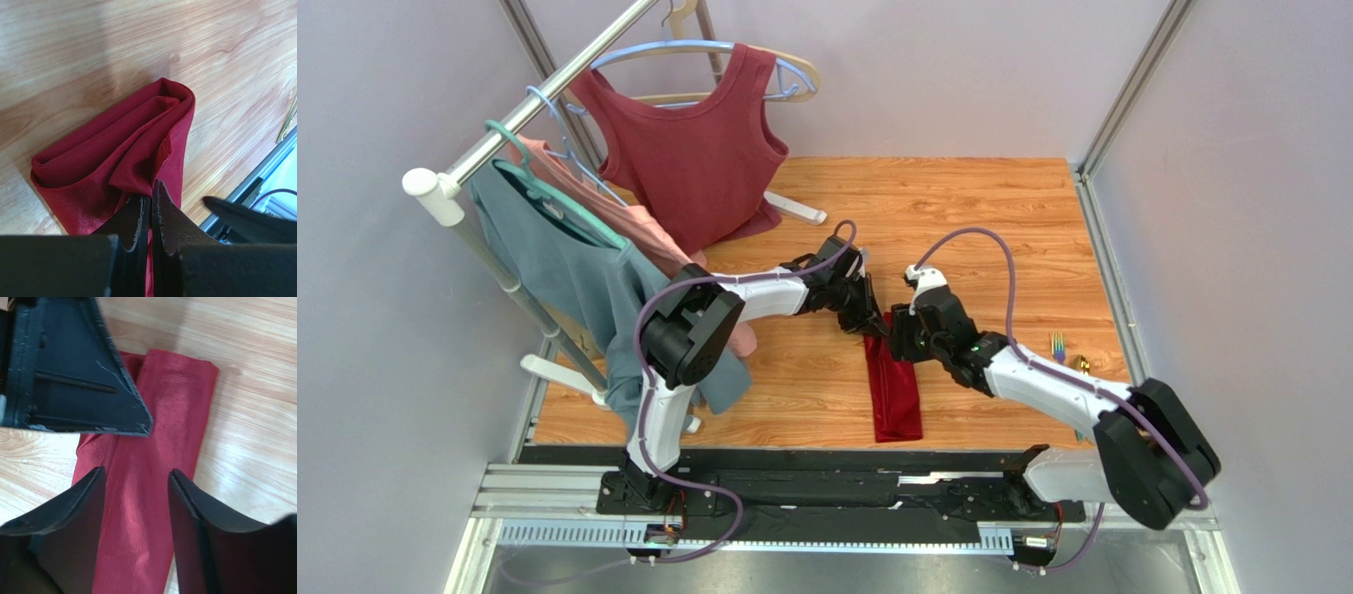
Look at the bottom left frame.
How far apart are the fingertips and the case at [179, 408], in meters? Number only.

0.058

